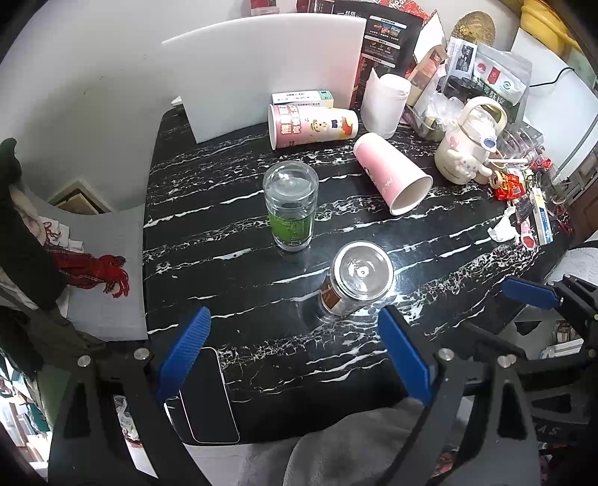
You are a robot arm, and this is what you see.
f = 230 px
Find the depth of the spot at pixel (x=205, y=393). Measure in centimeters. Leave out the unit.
25.4
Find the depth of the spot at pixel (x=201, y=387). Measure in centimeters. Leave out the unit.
25.7
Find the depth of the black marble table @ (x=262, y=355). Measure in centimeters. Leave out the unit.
28.7
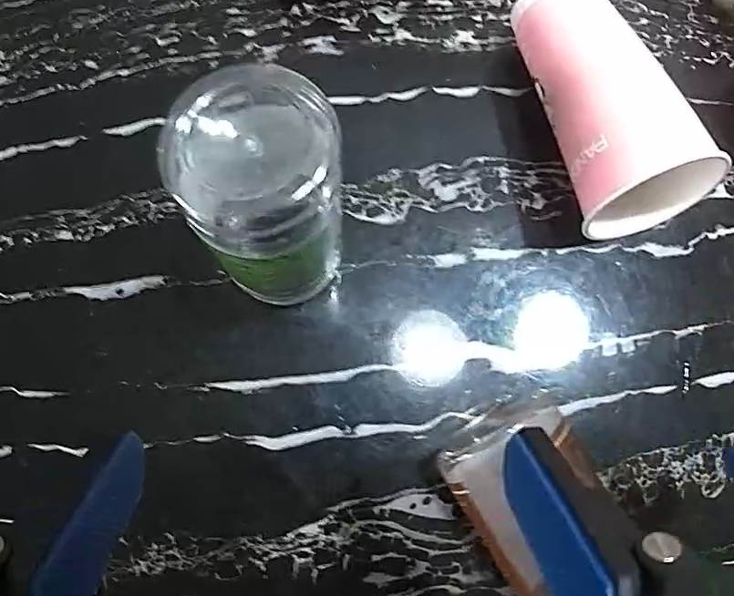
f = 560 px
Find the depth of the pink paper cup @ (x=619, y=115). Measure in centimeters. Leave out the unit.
24.7
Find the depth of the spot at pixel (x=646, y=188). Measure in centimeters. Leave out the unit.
29.6
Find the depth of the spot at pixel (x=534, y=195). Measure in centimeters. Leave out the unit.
31.7
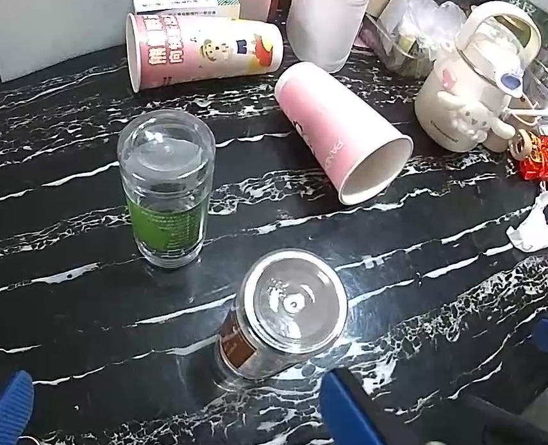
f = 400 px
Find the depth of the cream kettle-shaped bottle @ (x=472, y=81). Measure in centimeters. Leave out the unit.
38.7
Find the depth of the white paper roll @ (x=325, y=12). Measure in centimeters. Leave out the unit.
43.3
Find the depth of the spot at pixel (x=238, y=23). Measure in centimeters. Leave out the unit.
41.0
